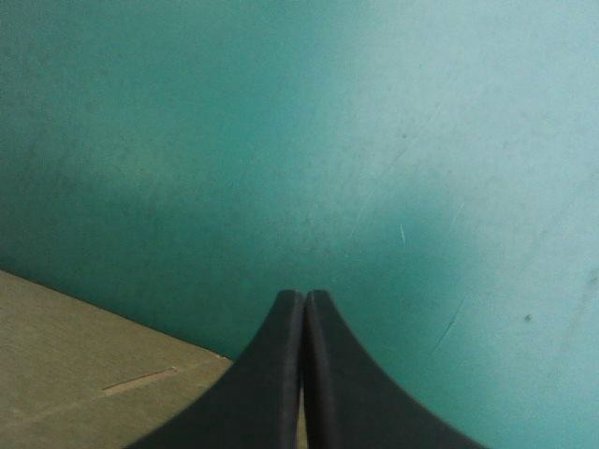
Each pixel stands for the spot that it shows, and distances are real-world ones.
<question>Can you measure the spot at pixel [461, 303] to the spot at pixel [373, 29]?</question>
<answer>160 mm.</answer>
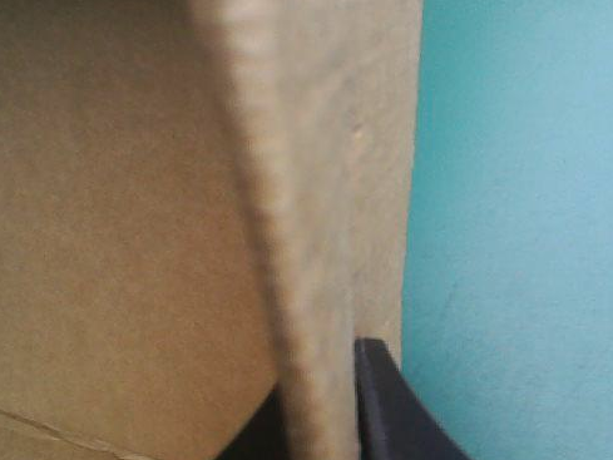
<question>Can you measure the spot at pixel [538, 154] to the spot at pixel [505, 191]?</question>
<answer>34 mm.</answer>
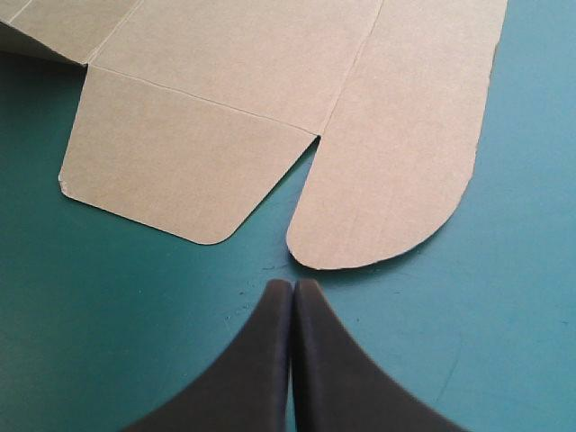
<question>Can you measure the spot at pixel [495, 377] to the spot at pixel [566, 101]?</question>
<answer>199 mm.</answer>
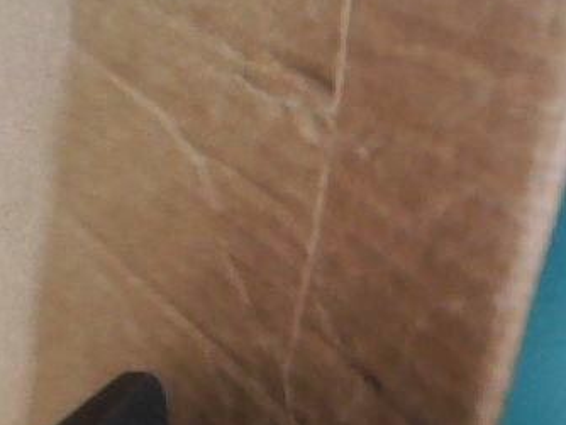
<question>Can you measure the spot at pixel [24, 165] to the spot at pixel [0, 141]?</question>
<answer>8 mm.</answer>
